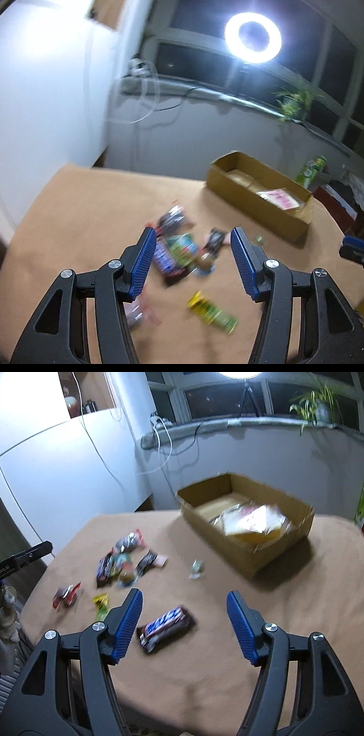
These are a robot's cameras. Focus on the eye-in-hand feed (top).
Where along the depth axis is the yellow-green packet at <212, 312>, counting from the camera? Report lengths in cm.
It's roughly 17.1 centimeters from the lens.
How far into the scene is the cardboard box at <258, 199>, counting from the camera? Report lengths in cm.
About 31.7 centimeters.
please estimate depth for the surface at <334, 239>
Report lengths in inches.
Around 12.7 inches.
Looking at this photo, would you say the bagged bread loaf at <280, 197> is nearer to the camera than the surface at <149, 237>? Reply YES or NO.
NO
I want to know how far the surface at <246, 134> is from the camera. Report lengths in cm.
Its depth is about 76.2 centimeters.
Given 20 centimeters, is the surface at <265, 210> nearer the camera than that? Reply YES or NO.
NO
